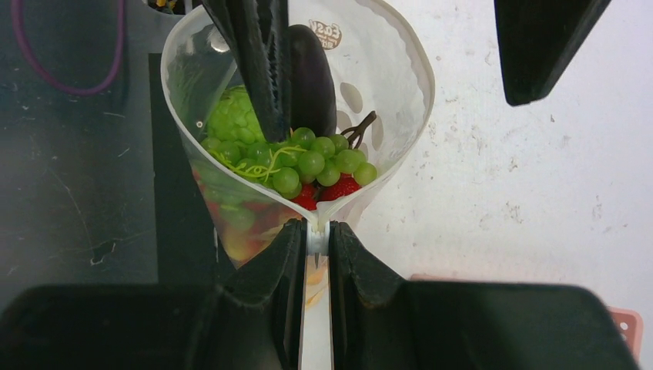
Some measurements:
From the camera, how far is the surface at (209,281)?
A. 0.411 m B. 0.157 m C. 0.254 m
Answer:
A
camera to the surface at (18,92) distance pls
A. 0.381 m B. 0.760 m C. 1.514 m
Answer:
A
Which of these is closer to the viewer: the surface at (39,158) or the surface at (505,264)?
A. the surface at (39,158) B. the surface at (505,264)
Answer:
A
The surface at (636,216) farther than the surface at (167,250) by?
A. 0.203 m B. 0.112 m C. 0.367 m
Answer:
B
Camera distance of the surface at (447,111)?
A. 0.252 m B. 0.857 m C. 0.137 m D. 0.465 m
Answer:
D
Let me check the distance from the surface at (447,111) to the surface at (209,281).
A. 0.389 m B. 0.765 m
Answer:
A
